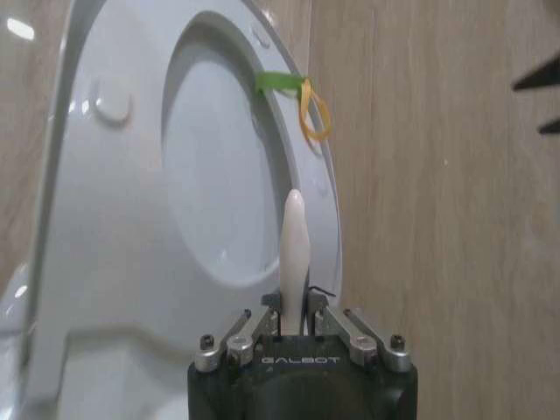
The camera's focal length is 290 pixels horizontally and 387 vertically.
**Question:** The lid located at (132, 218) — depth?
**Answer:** approximately 266 millimeters

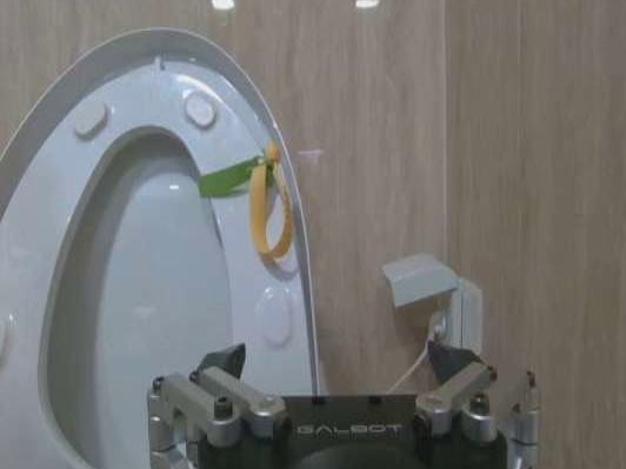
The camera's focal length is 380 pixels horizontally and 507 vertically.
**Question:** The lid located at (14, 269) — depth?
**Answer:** approximately 410 millimeters

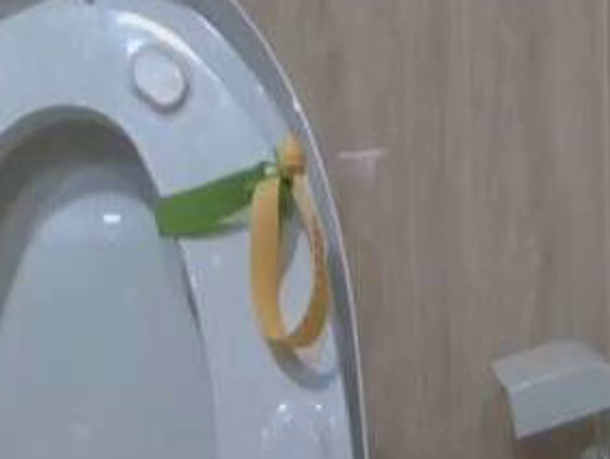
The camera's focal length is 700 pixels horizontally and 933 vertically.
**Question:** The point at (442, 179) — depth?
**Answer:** approximately 684 millimeters

